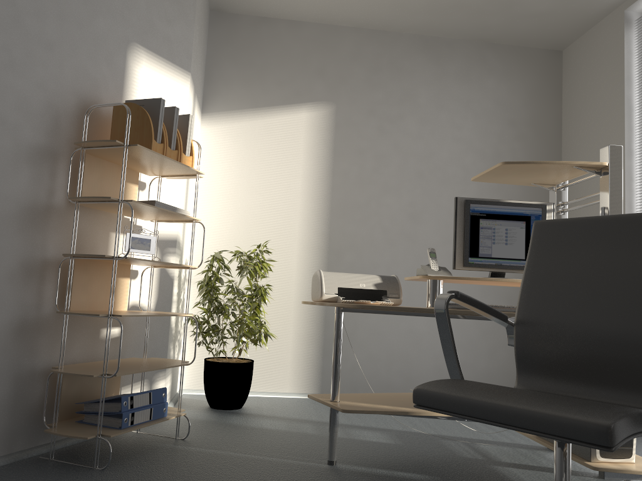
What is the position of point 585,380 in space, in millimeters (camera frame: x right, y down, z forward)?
(758, 401, 1591)

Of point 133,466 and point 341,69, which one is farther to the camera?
point 341,69

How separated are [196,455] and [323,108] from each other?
2.87 meters

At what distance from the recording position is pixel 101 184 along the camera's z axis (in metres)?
2.73

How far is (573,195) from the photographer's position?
448cm

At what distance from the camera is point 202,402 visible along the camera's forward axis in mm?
3814

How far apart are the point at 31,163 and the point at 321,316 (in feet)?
8.04

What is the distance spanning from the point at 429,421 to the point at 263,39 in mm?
3146

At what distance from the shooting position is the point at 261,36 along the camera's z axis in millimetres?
4469

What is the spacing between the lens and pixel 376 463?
2.59 meters

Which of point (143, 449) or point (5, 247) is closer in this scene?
point (5, 247)

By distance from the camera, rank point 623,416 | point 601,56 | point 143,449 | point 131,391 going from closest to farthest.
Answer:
point 623,416, point 143,449, point 131,391, point 601,56

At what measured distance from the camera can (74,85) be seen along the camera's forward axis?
2642 millimetres

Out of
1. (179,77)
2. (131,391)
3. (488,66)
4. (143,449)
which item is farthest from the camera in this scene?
(488,66)

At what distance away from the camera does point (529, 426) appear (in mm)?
1180

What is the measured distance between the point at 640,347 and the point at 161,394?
207 centimetres

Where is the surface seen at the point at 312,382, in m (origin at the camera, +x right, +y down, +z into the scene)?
(-0.06, 1.09, 4.25)

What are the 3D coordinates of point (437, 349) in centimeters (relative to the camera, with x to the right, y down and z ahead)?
(92, 86, 440)

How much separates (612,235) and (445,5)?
3.07 m

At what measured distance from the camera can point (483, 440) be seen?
315 centimetres

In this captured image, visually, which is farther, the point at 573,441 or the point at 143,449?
the point at 143,449

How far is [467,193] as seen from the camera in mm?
4556

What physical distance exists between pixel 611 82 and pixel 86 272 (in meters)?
3.79
